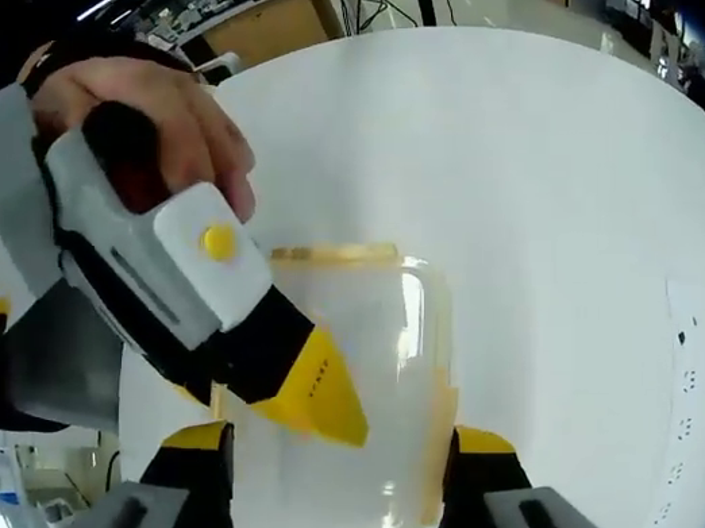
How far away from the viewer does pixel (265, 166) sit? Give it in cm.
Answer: 28 cm
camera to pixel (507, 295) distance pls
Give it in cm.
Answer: 17 cm
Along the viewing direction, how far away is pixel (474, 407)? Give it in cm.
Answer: 15 cm
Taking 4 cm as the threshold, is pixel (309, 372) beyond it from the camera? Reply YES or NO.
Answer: YES
